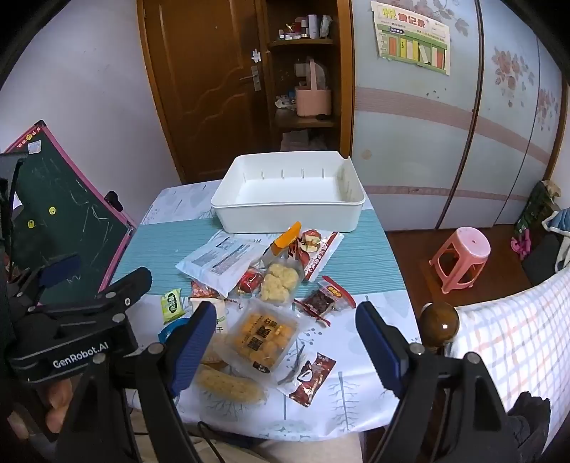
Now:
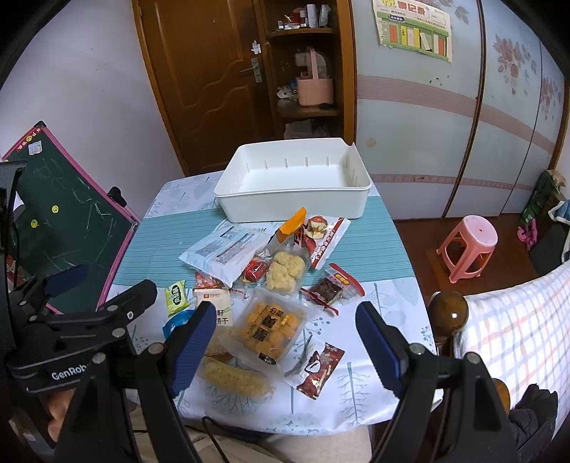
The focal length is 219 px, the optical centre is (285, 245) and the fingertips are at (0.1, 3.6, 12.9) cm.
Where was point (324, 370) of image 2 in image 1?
[316, 379]
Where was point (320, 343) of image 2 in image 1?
[312, 353]
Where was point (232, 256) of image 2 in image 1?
[228, 267]
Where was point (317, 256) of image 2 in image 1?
[311, 269]
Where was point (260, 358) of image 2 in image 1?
[254, 366]
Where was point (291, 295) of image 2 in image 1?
[284, 306]
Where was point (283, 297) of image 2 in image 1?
[277, 308]
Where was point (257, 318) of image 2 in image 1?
[251, 328]
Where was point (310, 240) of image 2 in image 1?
[304, 253]
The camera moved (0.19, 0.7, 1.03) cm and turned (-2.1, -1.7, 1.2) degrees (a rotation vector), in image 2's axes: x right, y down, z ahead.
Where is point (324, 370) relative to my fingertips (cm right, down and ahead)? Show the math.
In image 1: (316, 379)
Lens distortion: too large to triangulate
Estimated depth ≈ 25.9 cm
Right of the camera ≈ 5.4 cm
Down from the camera ≈ 17.1 cm
From the fingertips = (right, down, depth) - fingertips = (5.4, 17.1, 25.9) - (0.1, 3.6, 12.9) = (5.3, 13.5, 13.0) cm
Between the fingers? no
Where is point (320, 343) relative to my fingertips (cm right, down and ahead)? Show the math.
In image 1: (312, 353)
Lens distortion: small
With the camera's turn undone = (312, 353) rotated by (2.1, 1.7, -1.2) degrees = (320, 343)
Parallax in x = 320 - 320 = 0 px, too small to triangulate
Estimated depth ≈ 28.8 cm
Right of the camera ≈ 5.0 cm
Down from the camera ≈ 14.2 cm
From the fingertips = (right, down, depth) - fingertips = (5.0, 14.2, 28.8) - (0.1, 3.6, 12.9) = (4.9, 10.6, 15.9) cm
Between the fingers? no
